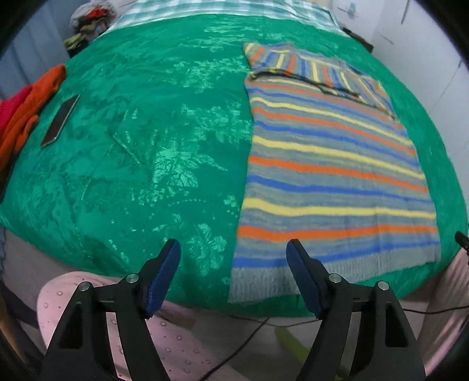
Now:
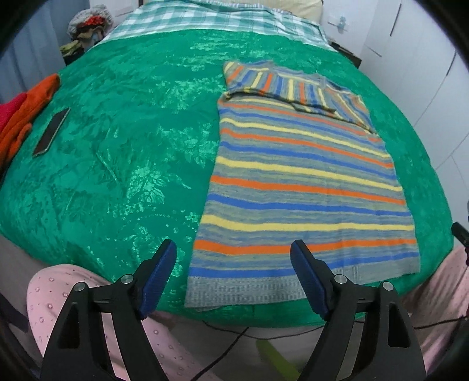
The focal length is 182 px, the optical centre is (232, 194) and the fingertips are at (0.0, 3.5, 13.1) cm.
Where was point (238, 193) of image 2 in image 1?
[279, 175]
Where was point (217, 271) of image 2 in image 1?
[263, 260]
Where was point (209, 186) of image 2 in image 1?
[248, 167]
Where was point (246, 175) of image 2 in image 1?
[285, 156]
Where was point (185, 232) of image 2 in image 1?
[225, 219]
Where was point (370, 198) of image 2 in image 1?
[398, 184]
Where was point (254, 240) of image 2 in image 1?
[298, 225]
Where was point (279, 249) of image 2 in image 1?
[323, 234]
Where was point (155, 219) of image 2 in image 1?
[189, 205]
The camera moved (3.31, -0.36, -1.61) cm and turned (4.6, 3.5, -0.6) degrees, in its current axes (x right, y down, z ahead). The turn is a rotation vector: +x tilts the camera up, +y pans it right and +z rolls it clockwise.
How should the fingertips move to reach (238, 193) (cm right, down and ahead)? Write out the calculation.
Match in image 1: (279, 175)
Lens distortion: small
Corrected for the turn = (279, 175) rotated by (-4.6, -3.5, 0.6) degrees = (267, 190)
Disparity in x = 267 - 238 = 29 px
Pixels from centre = 267 - 232 = 35 px
Depth = (focal length * move right - pixels from centre * move ahead) / disparity = (182 * 3.31 - 35 * (-1.61)) / 29 = (602.42 - (-56.35)) / 29 = 658.77 / 29 = 22.7 cm
Right of the camera = (x - centre x) * depth / focal length = (238 - 232) * 22.7 / 182 = 0.7 cm
Down from the camera = (y - centre y) * depth / focal length = (193 - 194) * 22.7 / 182 = -0.1 cm
Offset = (right, down, depth) - fingertips = (0.7, -0.1, 22.7) - (0.0, 3.5, 13.1) = (0.7, -3.6, 9.6) cm
Between the fingers? no
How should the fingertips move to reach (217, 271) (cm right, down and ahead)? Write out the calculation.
Match in image 1: (263, 260)
Lens distortion: small
Corrected for the turn = (263, 260) rotated by (-4.6, -3.5, 0.6) degrees = (252, 277)
Disparity in x = 252 - 217 = 35 px
Pixels from centre = 252 - 232 = 20 px
Depth = (focal length * move right - pixels from centre * move ahead) / disparity = (182 * 3.31 - 20 * (-1.61)) / 35 = (602.42 - (-32.2)) / 35 = 634.62 / 35 = 18.1 cm
Right of the camera ~ -1.5 cm
Down from the camera ~ 8.2 cm
Offset = (right, down, depth) - fingertips = (-1.5, 8.2, 18.1) - (0.0, 3.5, 13.1) = (-1.5, 4.7, 5.0) cm
Between the fingers? no
